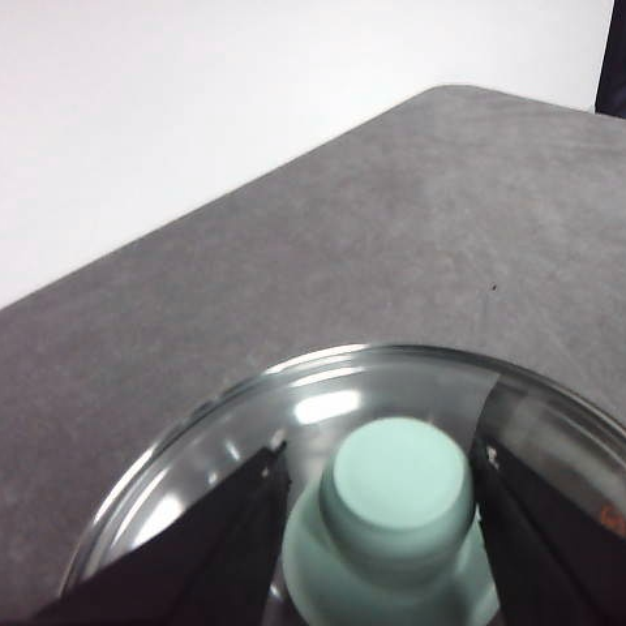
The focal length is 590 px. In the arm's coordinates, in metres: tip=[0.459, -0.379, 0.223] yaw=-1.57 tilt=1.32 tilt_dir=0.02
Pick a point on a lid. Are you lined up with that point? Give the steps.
Lid: pixel (344, 416)
Where the gripper would land if lowered straight down: (386, 456)
Error right in the image ≈ -0.017 m
Error up in the image ≈ 0.058 m
Image right, in the arm's axes = (cos(yaw), sin(yaw)) = (cos(-1.57), sin(-1.57)) = (0.001, -1.000)
Image up, in the arm's axes = (-sin(yaw), cos(yaw)) = (1.000, 0.001)
Move = error right × image right + error up × image up = -0.017 × (0.001, -1.000) + 0.058 × (1.000, 0.001) = (0.058, 0.017) m
Goal = tip + move = (0.459, -0.379) + (0.058, 0.017) = (0.517, -0.362) m
Length of the move = √(0.058² + 0.017²) = 0.060 m
Lined up (within 0.02 m)? 0.060 ≥ 0.02, so no
